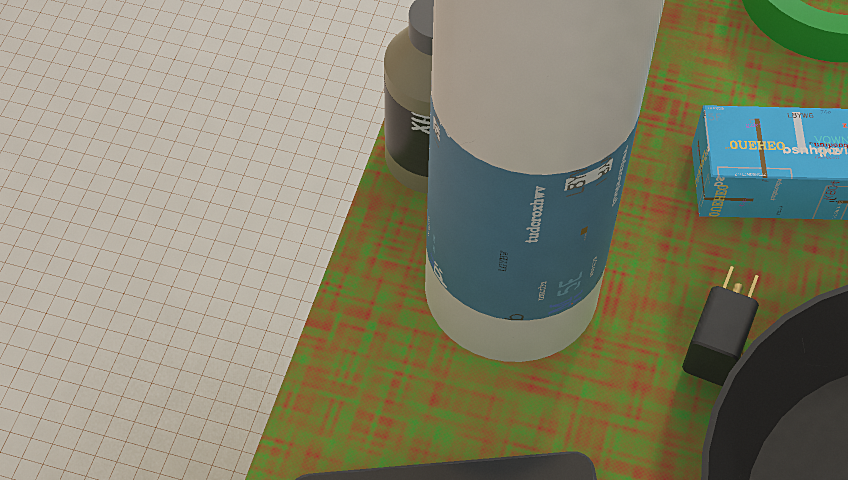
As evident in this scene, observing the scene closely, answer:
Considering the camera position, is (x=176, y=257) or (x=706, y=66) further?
(x=176, y=257)

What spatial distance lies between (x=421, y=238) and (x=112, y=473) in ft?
3.17

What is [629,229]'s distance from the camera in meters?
0.75

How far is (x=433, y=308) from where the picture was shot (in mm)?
713

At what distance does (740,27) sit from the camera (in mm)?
831

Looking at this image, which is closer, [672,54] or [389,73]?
[389,73]

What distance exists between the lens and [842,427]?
2.246ft

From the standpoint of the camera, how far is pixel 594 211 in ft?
2.02

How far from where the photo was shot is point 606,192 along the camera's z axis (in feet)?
2.00

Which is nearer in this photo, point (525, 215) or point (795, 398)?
point (525, 215)

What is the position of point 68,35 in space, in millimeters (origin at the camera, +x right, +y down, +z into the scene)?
(-485, -279, 1965)

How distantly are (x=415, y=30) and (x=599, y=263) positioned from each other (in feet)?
0.46

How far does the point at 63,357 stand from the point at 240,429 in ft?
0.76

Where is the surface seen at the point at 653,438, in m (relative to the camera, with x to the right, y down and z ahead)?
(0.109, 0.094, 0.684)

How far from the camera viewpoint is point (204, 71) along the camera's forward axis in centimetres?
193.3

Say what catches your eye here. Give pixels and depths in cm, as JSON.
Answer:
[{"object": "charger", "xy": [721, 332], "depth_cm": 68.2}]

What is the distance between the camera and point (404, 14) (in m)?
2.00

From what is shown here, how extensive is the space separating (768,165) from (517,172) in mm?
205
